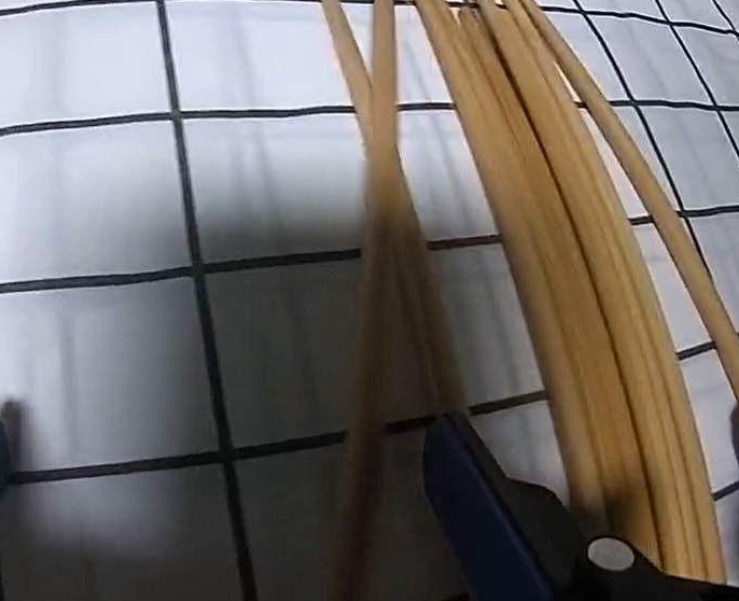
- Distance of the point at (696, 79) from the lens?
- 214 millimetres
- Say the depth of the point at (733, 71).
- 226 millimetres
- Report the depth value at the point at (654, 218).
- 179 millimetres
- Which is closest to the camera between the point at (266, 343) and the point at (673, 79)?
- the point at (266, 343)
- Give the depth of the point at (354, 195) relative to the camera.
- 152 millimetres
